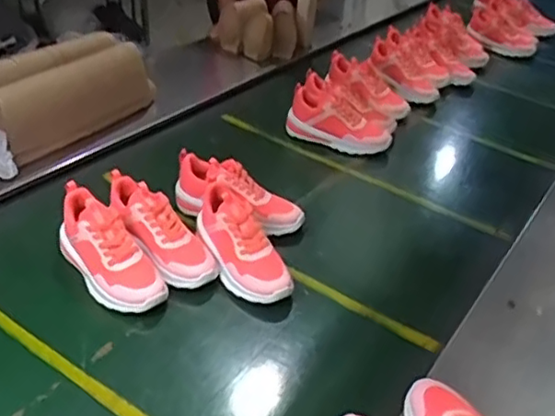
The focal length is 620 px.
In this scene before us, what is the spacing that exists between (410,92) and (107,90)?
83.6 centimetres

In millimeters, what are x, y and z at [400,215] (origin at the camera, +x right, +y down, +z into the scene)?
(280, 18, 1400)

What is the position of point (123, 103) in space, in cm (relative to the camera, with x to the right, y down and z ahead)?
(-34.6, -23.5, 142.6)

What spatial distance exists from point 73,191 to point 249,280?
0.315 m

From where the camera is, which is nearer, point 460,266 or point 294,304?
point 294,304

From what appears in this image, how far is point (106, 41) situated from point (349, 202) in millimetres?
633

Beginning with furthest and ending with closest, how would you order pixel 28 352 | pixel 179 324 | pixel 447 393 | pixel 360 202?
pixel 360 202 → pixel 179 324 → pixel 28 352 → pixel 447 393

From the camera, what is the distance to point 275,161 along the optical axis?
1533 millimetres

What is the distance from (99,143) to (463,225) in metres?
0.835

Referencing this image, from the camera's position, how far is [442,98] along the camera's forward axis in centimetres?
183.0

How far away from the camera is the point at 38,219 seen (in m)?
1.149

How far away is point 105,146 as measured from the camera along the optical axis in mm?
1461

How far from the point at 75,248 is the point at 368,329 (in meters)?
0.477

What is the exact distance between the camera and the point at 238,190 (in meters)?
1.114

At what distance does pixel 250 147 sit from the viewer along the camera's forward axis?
150.5cm

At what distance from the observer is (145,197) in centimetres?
104.2

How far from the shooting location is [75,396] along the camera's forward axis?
2.670 ft

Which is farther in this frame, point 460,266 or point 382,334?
point 460,266

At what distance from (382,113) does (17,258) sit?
0.927 metres

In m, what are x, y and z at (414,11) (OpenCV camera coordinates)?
(0.434, -0.623, 1.951)

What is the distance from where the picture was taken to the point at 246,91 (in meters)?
1.855

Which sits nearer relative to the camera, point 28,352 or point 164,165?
point 28,352

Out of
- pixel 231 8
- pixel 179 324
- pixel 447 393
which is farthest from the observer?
pixel 231 8
